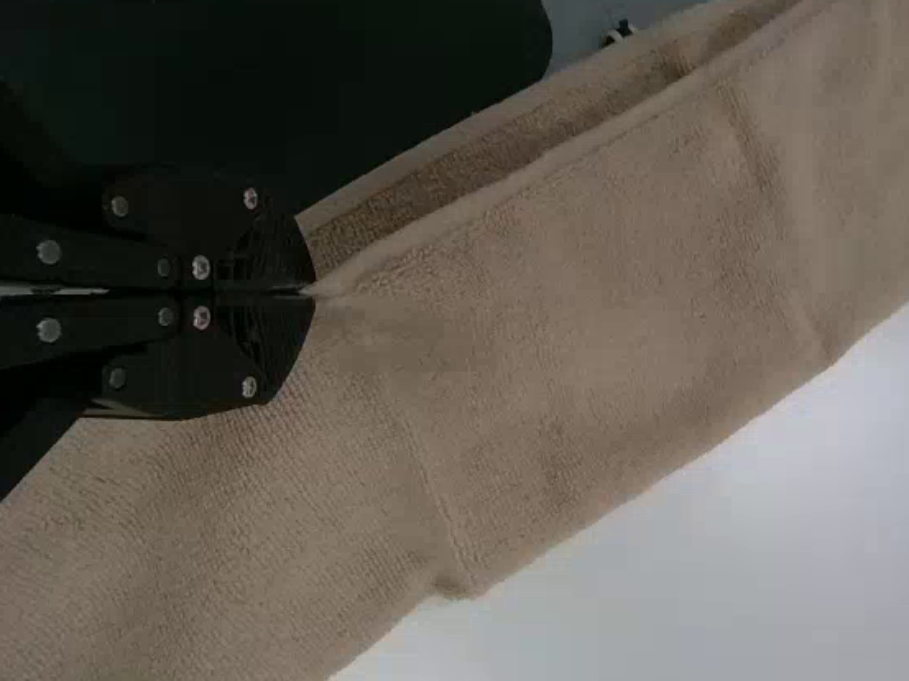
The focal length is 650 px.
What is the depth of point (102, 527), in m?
0.223
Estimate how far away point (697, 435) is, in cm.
28.7
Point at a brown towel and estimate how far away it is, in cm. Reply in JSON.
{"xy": [704, 209], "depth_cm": 27.9}
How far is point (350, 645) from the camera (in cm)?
25.2
